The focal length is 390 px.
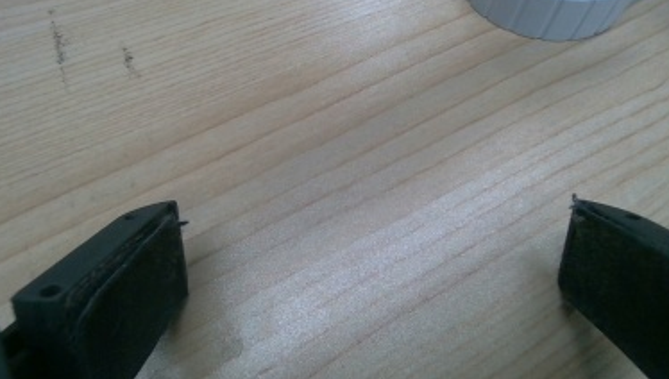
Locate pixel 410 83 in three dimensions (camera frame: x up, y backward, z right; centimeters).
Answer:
(3.4, -12.3, 2.4)

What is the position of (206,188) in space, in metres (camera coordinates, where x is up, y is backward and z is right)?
(0.000, -0.105, -0.035)

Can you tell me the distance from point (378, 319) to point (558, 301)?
0.044 metres

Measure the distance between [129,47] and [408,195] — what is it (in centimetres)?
10.5

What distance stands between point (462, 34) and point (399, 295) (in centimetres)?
9.2

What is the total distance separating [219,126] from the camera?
11.5 cm

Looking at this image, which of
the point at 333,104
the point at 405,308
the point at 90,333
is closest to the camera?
the point at 90,333

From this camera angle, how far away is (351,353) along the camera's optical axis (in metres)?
0.087

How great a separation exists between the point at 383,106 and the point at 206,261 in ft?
0.222

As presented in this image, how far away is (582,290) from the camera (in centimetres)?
7.9

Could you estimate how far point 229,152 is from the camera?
0.111 m

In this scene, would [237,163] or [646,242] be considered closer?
[646,242]

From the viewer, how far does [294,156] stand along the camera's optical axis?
110 millimetres

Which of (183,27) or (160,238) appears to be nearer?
(160,238)

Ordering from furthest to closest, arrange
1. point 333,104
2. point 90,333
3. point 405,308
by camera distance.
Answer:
point 333,104, point 405,308, point 90,333

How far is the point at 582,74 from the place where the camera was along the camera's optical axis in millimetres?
125

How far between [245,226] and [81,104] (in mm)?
69

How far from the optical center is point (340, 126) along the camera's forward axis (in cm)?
11.5

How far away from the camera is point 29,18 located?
0.446 feet

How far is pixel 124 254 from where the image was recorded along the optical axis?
2.52 inches

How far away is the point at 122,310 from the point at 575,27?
150 mm

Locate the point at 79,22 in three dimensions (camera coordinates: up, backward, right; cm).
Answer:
(5.9, -13.5, -9.1)

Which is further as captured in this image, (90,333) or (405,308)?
(405,308)
